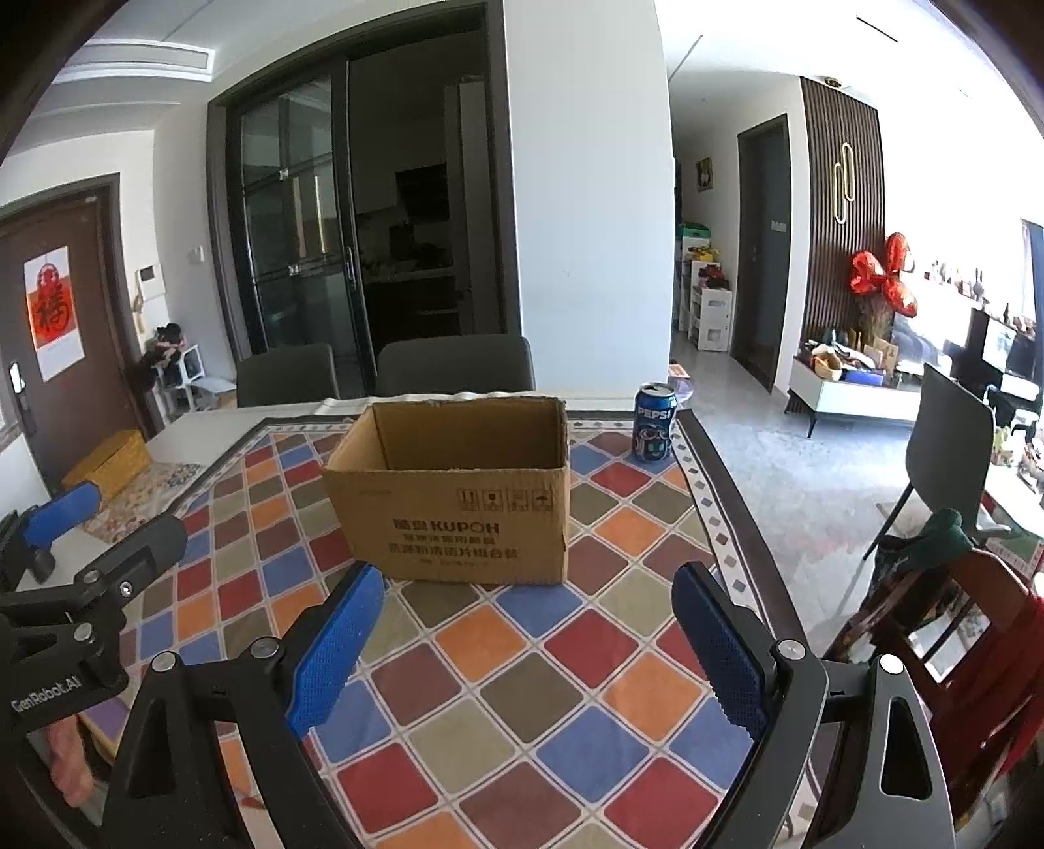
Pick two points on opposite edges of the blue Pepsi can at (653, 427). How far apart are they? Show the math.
Real span ≈ 11.8 cm
Edge pixels: (651, 461), (657, 383)
Apparent span = √((657 − 651)² + (461 − 383)²) = 78 px
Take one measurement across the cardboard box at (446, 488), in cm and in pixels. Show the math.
Real span ≈ 20.2 cm
Edge pixels: (446, 401), (446, 580)
Apparent span = 580 − 401 = 179 px
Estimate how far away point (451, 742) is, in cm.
25.9
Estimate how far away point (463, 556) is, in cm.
38.5
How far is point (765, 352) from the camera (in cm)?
280.0
